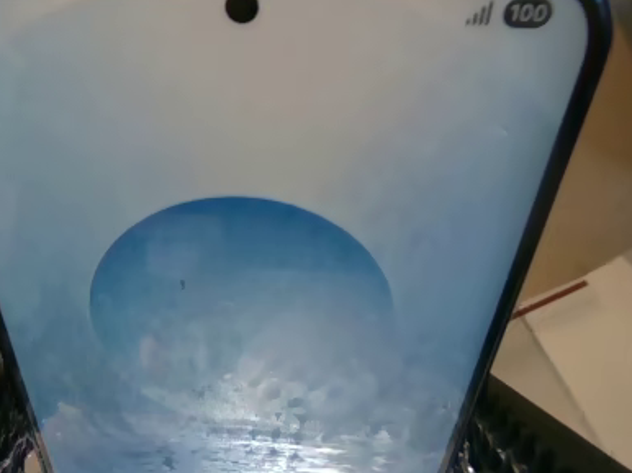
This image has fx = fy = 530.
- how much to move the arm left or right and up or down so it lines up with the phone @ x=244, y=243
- right 0.000 metres, then up 0.036 metres
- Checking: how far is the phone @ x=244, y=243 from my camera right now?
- around 0.073 metres
